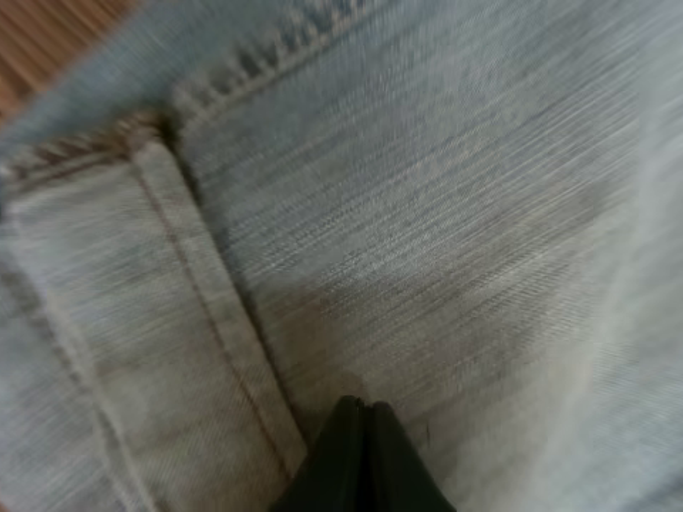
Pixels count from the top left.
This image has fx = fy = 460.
Query: Find the depth of pixel (x=470, y=132). No need to be exact. Tell me briefly.
Result: About 96 millimeters.
Query: Using depth, how far is pixel (x=576, y=269) from pixel (x=531, y=292)? No need to be exact. Tell me briefly.
Result: Looks like 11 millimeters.
Query: If I'm looking through this camera, how far away is pixel (x=639, y=407)? No need to be exact. Tell me briefly.
Result: Somewhere near 102 millimeters.
Query: Estimate how far from the lens pixel (x=605, y=437) is. No need to be exact. Tell me briefly.
Result: Somewhere near 103 millimeters.
